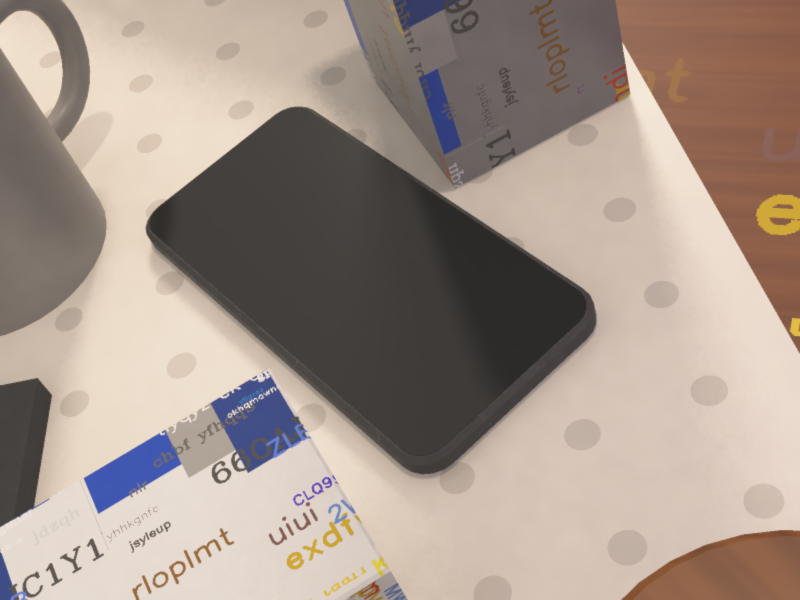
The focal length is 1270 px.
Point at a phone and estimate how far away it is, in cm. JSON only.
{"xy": [372, 286], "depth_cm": 39.2}
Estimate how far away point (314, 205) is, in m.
0.421
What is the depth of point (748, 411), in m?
0.341
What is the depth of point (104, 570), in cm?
27.5
